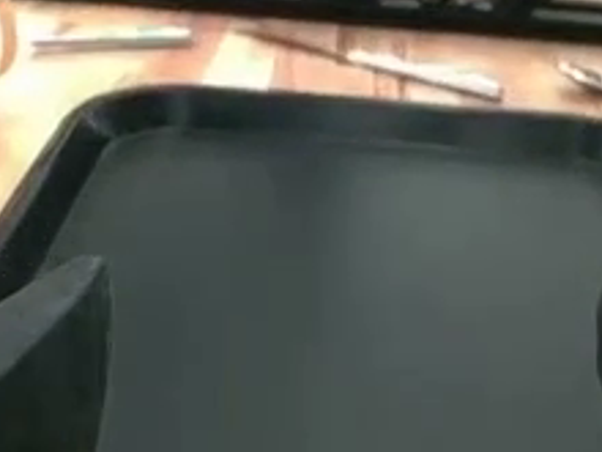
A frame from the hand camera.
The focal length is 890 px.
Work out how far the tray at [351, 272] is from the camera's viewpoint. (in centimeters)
~40.4 centimeters.
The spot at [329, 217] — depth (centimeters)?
~44.5 centimeters.
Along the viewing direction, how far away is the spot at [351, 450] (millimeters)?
~314 millimeters.
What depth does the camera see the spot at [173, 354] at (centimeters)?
~34.5 centimeters.
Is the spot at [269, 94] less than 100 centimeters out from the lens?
Yep.
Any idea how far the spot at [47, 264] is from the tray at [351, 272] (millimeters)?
~135 millimeters.
